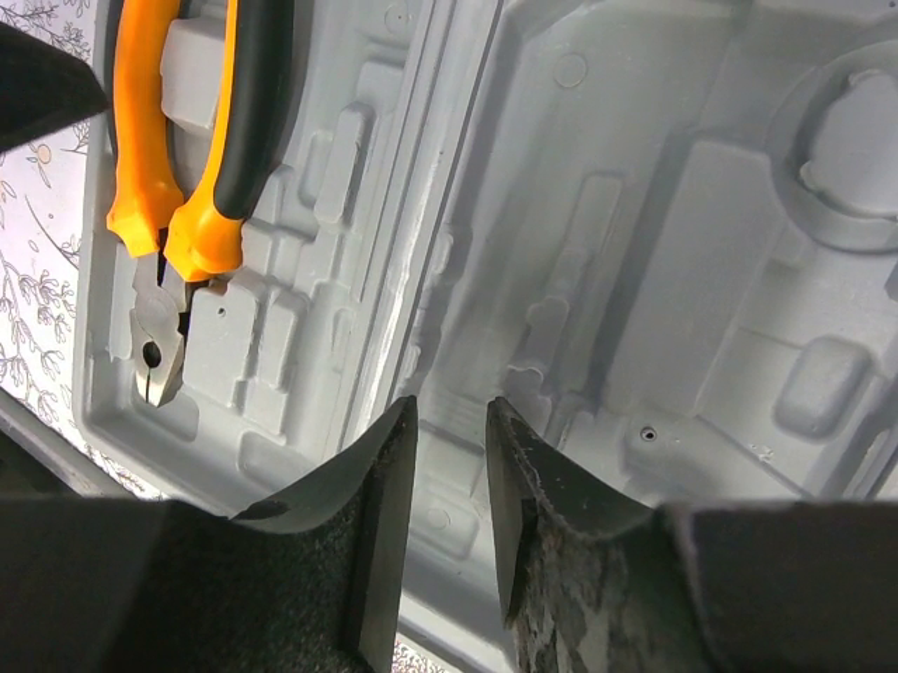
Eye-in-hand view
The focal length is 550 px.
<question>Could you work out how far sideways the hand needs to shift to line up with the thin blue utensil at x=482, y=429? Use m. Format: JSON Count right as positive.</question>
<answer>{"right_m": null}</answer>
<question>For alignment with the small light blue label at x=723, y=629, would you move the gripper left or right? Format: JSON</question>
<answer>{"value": null}</answer>
